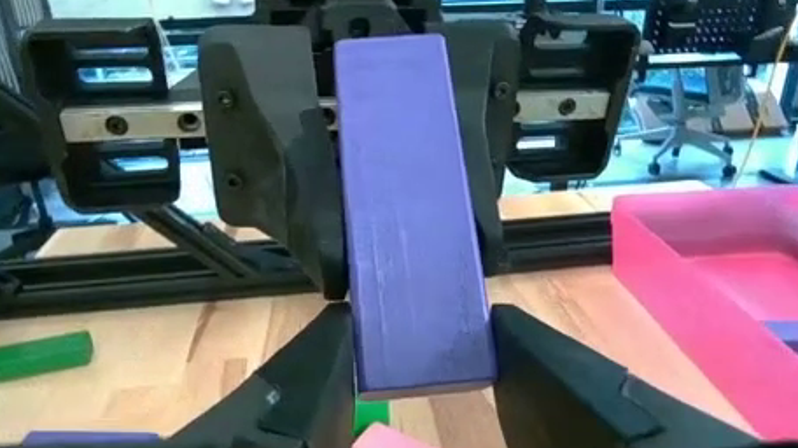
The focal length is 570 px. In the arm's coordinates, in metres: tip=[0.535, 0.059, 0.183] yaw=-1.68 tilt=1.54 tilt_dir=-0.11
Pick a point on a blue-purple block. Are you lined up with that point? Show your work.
Blue-purple block: pixel (417, 284)
Where the gripper would land if lowered straight down: (441, 326)
Error right in the image ~ -0.004 m
Error up in the image ~ -0.001 m
Image right, in the arm's axes = (cos(yaw), sin(yaw)) = (cos(-1.68), sin(-1.68)) = (-0.109, -0.994)
Image up, in the arm's axes = (-sin(yaw), cos(yaw)) = (0.994, -0.109)
Move = error right * image right + error up * image up = -0.004 * (-0.109, -0.994) + (-0.001) * (0.994, -0.109) = (-0.001, 0.004) m
New position = tip + move = (0.535, 0.059) + (-0.001, 0.004) = (0.534, 0.063) m
Distance to move = sqrt((-0.001)**2 + 0.004**2) = 0.004 m
Lined up (within 0.02 m)? 0.004 < 0.02, so yes
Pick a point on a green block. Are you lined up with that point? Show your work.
Green block: pixel (16, 361)
Where the gripper would land if lowered straight down: (441, 326)
Error right in the image ~ -0.271 m
Error up in the image ~ 0.232 m (measured parallel to the ground, though from here the point appears below the landing spot)
Image right, in the arm's axes = (cos(yaw), sin(yaw)) = (cos(-1.68), sin(-1.68)) = (-0.109, -0.994)
Image up, in the arm's axes = (-sin(yaw), cos(yaw)) = (0.994, -0.109)
Move = error right * image right + error up * image up = -0.271 * (-0.109, -0.994) + 0.232 * (0.994, -0.109) = (0.260, 0.244) m
New position = tip + move = (0.535, 0.059) + (0.260, 0.244) = (0.795, 0.303) m
Distance to move = sqrt(0.260**2 + 0.244**2) = 0.357 m
Lined up (within 0.02 m)? 0.357 >= 0.02, so no
